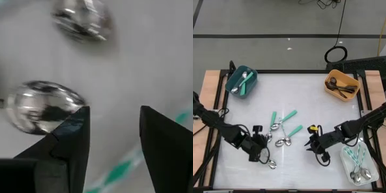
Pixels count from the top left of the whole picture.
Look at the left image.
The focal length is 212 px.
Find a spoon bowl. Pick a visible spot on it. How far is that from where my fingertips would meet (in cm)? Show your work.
Where the fingertips would meet: pixel (113, 118), depth ≈ 11.0 cm
Spoon bowl: pixel (43, 104), depth ≈ 15.3 cm
Ahead = object depth - fingertip depth = 15.3 - 11.0 = 4.3 cm
Right of the fingertips ≈ -4.7 cm
Down from the fingertips ≈ -0.3 cm
Total distance = √(ahead² + right² + down²) = √(4.3² + (-4.7)² + (-0.3)²) = 6.4 cm
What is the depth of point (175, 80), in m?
0.148
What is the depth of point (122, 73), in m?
0.153
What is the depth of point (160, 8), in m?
0.159
